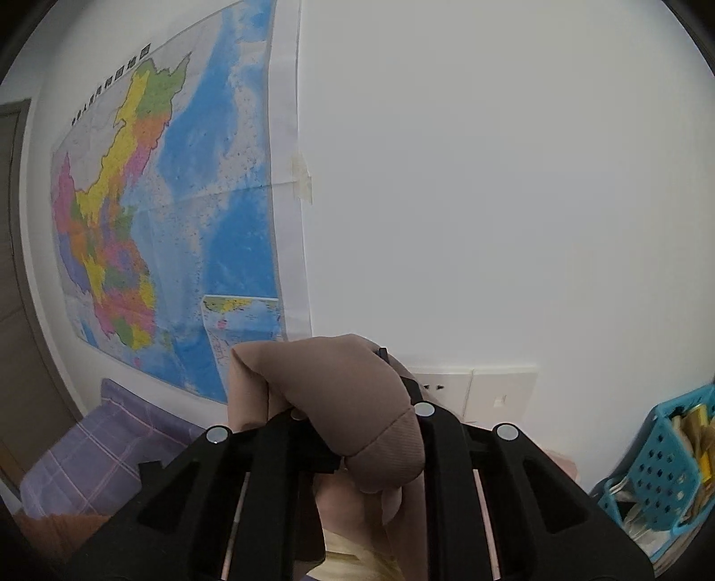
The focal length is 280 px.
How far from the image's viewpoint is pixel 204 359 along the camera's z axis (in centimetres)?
36.4

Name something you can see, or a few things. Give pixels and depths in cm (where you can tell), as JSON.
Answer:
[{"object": "purple checked bed cover", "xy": [103, 447]}, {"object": "coloured wall map", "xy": [157, 224], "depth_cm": 29.7}, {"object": "blue perforated basket", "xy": [662, 465]}]

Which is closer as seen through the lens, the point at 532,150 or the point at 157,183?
the point at 532,150

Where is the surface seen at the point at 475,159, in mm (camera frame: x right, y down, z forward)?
(107, -124, 215)

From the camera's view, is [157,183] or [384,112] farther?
[157,183]

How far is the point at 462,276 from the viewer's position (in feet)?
0.842

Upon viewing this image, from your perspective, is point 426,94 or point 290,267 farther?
point 290,267

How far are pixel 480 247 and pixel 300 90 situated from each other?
0.240 m

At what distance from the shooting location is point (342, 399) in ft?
0.234

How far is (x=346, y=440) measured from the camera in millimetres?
65

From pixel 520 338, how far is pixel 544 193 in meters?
0.157

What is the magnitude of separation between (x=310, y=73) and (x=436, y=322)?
0.294 metres

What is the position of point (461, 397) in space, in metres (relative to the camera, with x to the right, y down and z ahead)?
(0.124, 0.124, 0.297)

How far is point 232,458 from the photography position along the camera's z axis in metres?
0.061

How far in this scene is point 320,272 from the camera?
0.285m

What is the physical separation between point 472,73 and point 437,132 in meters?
0.077

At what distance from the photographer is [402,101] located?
208 mm

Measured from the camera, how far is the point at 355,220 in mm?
259
